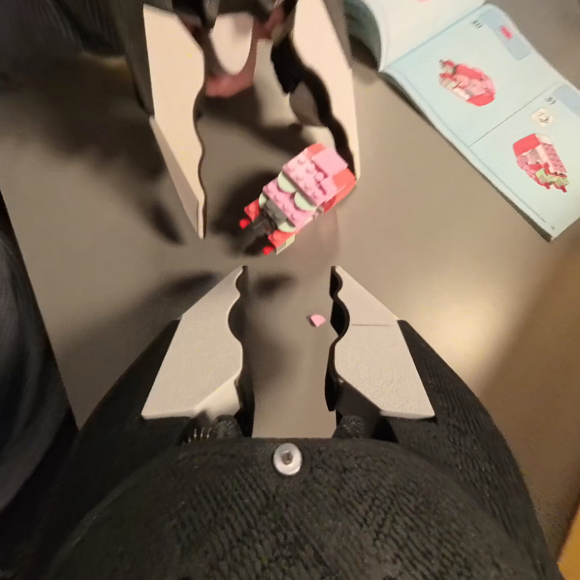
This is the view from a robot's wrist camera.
* **the spot at pixel (350,395) distance to camera:** 68 mm.
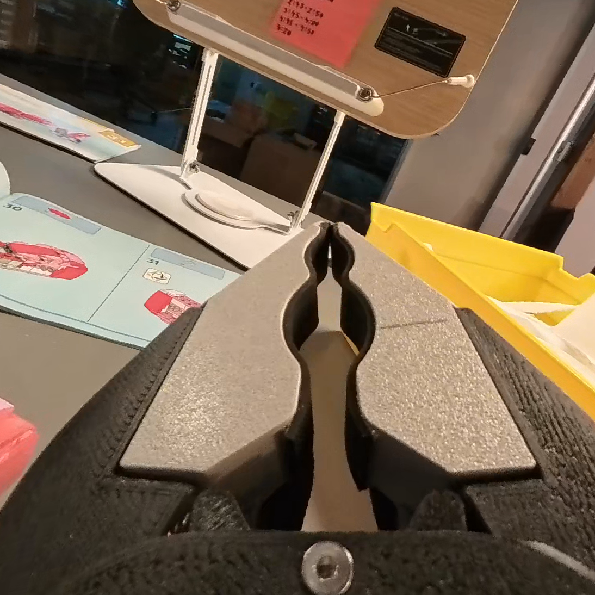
* **the spot at pixel (411,110) distance to camera:** 366 mm.
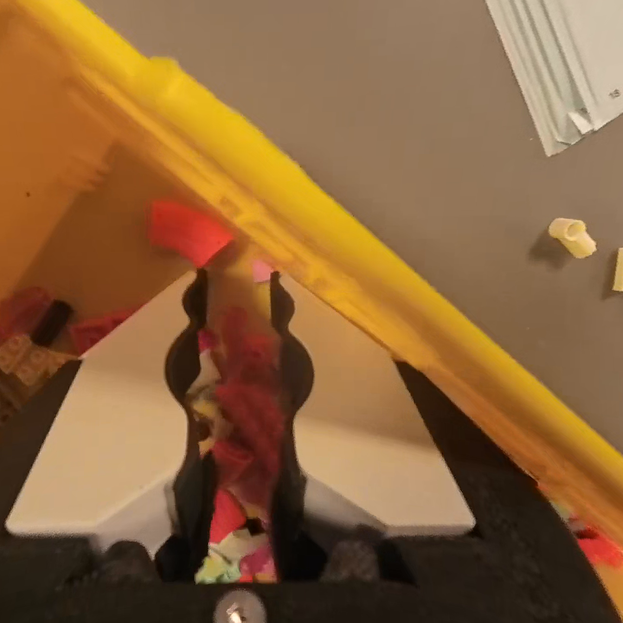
* **the spot at pixel (445,545) distance to camera:** 65 mm.
